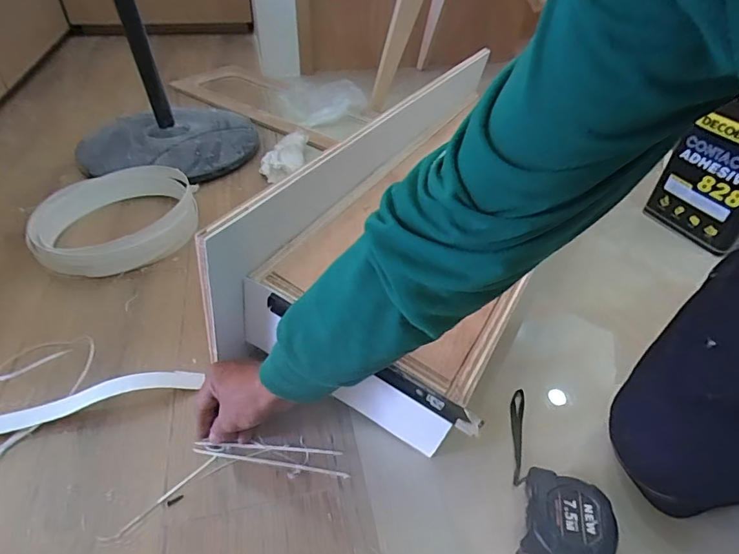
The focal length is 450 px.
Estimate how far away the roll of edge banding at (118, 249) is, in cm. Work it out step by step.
Opposite edges: (27, 246), (196, 202)
Real size ≈ 29.7 cm
Size in the image = sqrt((196 - 27)^2 + (246 - 202)^2) = 175 px
Distance = focal length * real size / size in the image = 450 * 29.7 / 175 = 76.4 cm
